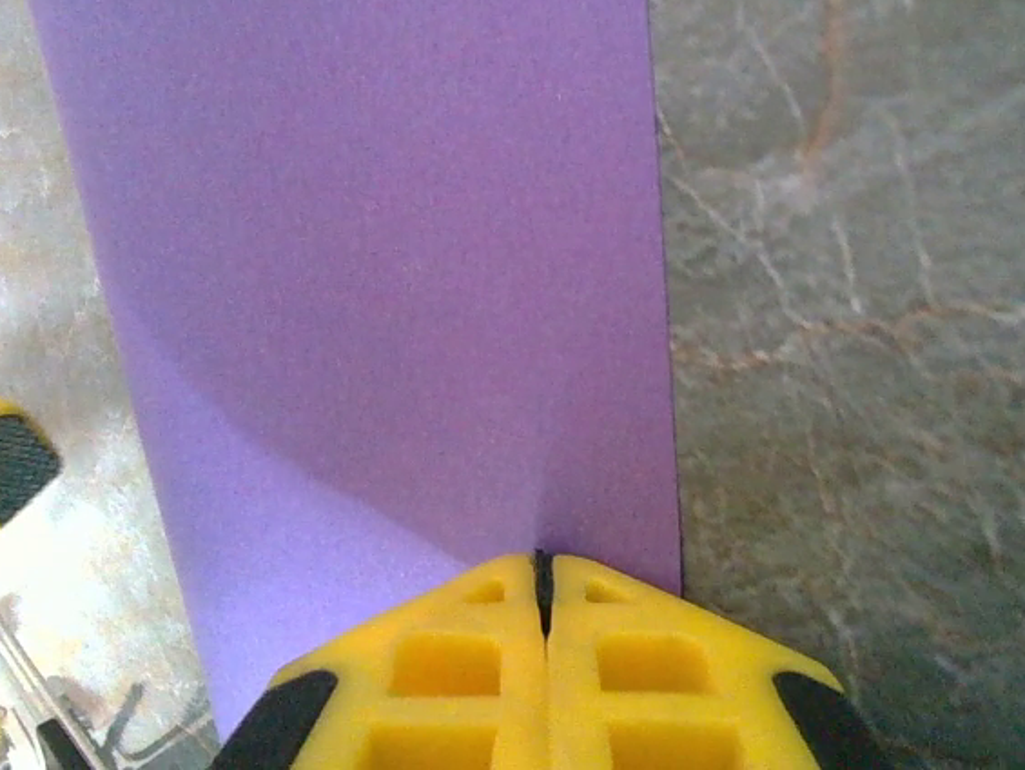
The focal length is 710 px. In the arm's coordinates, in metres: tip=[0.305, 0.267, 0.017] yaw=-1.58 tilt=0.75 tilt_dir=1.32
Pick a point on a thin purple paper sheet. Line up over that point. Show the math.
Thin purple paper sheet: pixel (358, 124)
Spot straight below the gripper: (556, 595)
Offset right in the image ~ -0.034 m
Offset up in the image ~ 0.060 m
Image right, in the arm's axes = (cos(yaw), sin(yaw)) = (cos(-1.58), sin(-1.58)) = (-0.009, -1.000)
Image up, in the arm's axes = (-sin(yaw), cos(yaw)) = (1.000, -0.009)
Move = offset right * image right + offset up * image up = -0.034 * (-0.009, -1.000) + 0.060 * (1.000, -0.009) = (0.060, 0.033) m
Goal = tip + move = (0.305, 0.267) + (0.060, 0.033) = (0.365, 0.300) m
Length of the move = sqrt(0.060**2 + 0.033**2) = 0.068 m
Lined up before moving (within 0.02 m)? 0.068 >= 0.02, so no
